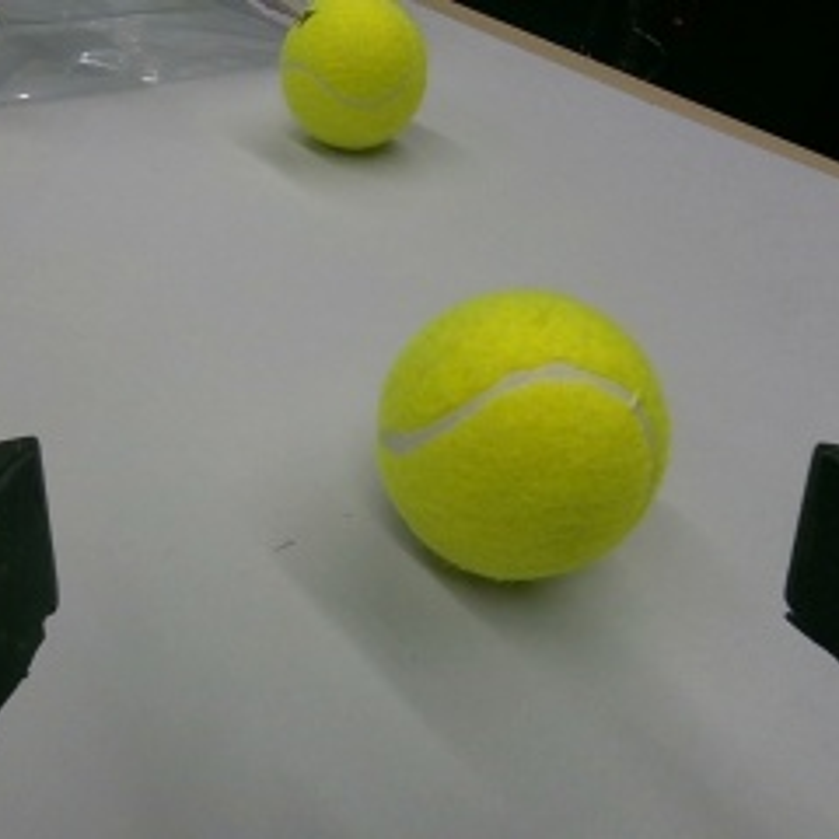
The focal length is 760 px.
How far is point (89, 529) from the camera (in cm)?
18.5
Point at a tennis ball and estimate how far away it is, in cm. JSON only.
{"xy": [522, 421], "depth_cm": 14.7}
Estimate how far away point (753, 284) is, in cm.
30.6
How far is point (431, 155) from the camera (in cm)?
36.0
